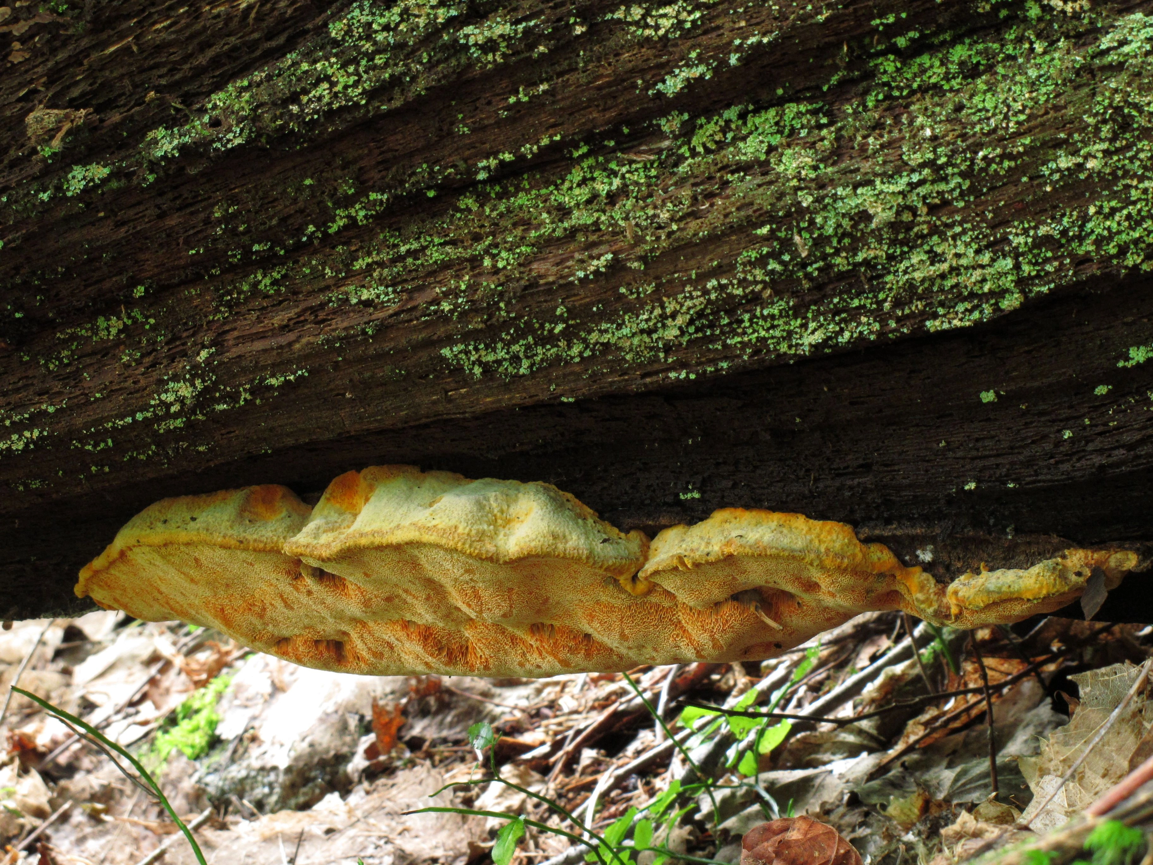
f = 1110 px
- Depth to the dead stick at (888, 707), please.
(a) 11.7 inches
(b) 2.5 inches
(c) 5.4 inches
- (a) 11.7 inches
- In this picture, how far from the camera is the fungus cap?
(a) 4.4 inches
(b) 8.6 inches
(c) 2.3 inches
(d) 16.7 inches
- (b) 8.6 inches
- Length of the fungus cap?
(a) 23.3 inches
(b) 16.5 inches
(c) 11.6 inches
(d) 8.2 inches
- (d) 8.2 inches
